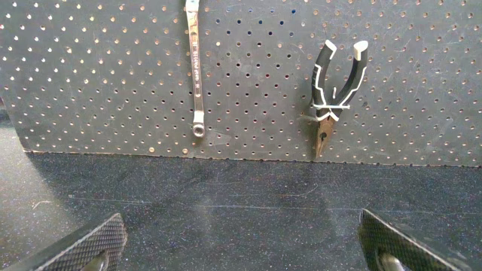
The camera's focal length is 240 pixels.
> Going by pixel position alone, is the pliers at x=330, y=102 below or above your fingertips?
above
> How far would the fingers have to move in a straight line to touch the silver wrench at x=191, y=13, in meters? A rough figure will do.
0.25
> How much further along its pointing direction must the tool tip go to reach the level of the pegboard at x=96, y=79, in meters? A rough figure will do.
0.25
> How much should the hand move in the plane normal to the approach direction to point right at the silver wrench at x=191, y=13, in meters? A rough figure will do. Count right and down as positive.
-0.07, -0.08
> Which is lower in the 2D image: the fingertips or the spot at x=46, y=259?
the spot at x=46, y=259
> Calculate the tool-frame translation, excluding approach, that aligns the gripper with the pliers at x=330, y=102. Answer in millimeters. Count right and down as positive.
104, 25
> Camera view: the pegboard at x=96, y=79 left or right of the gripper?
left
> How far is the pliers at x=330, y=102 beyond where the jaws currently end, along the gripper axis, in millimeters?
231
